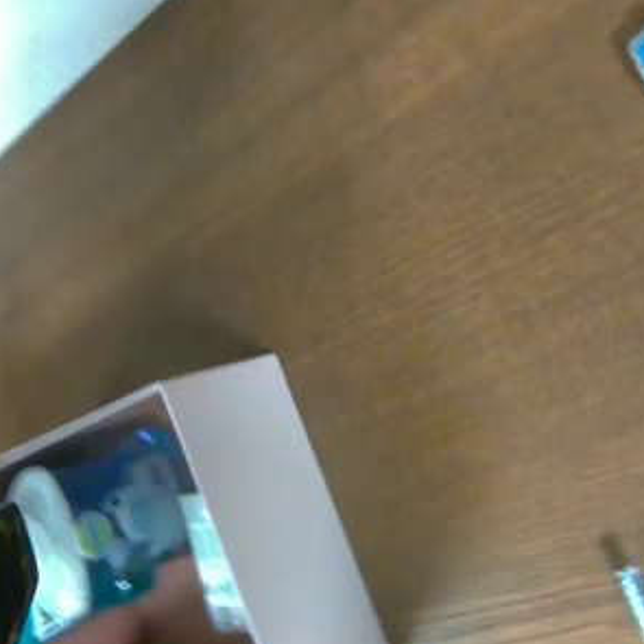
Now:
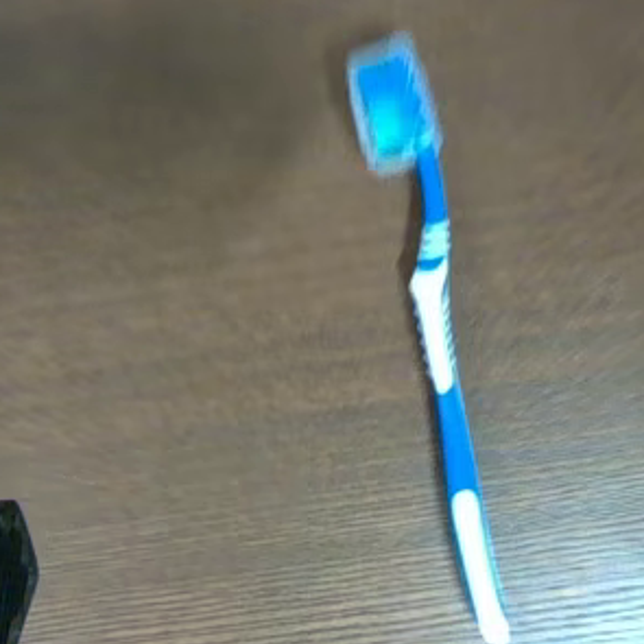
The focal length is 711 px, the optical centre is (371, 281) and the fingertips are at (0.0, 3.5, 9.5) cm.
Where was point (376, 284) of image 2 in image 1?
out of view
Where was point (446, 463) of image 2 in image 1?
out of view
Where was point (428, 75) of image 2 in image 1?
out of view
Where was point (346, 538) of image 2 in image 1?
out of view
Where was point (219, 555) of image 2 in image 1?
[643, 409]
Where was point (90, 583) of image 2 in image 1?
[562, 445]
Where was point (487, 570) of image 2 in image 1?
out of view
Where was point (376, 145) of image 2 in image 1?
out of view
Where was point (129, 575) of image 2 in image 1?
[587, 434]
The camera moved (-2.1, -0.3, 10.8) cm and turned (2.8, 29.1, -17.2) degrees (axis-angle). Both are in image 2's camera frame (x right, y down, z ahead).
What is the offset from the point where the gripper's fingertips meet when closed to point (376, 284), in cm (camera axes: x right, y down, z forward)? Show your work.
Same point in image 1: out of view, so can't triangulate
Depth ≈ 22.9 cm
Right of the camera = (x - centre x) · depth / focal length = (376 - 371) · 22.9 / 711 = 0.2 cm
Down from the camera = (y - centre y) · depth / focal length = (284 - 281) · 22.9 / 711 = 0.1 cm
From the fingertips = (right, down, depth) - fingertips = (0.2, 0.1, 22.9) - (0.0, 3.5, 9.5) = (0.2, -3.4, 13.4) cm
Between the fingers? no
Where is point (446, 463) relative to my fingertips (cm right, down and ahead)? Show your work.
Same point in image 1: out of view, so can't triangulate
Depth ≈ 22.0 cm
Right of the camera = (x - centre x) · depth / focal length = (446 - 371) · 22.0 / 711 = 2.3 cm
Down from the camera = (y - centre y) · depth / focal length = (463 - 281) · 22.0 / 711 = 5.6 cm
From the fingertips = (right, down, depth) - fingertips = (2.3, 5.6, 22.0) - (0.0, 3.5, 9.5) = (2.3, 2.1, 12.5) cm
Between the fingers? no
